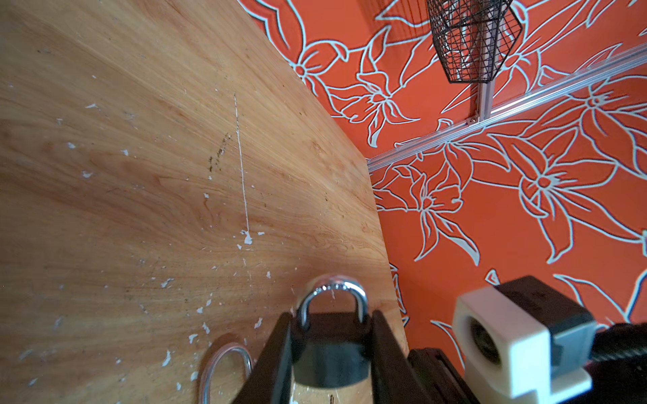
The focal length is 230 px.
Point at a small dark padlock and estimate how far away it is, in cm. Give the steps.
Pixel: (331, 337)
Opposite edges: (291, 331), (370, 331)
Size in the image = 370 - 291 = 79 px
Real size: about 2.8 cm
Depth = focal length * real size / size in the image = 230 * 2.8 / 79 = 8.2 cm
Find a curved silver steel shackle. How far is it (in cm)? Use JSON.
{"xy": [327, 282], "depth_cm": 8.2}
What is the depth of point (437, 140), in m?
0.791
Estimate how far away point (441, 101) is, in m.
0.662
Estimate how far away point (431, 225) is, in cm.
73.5
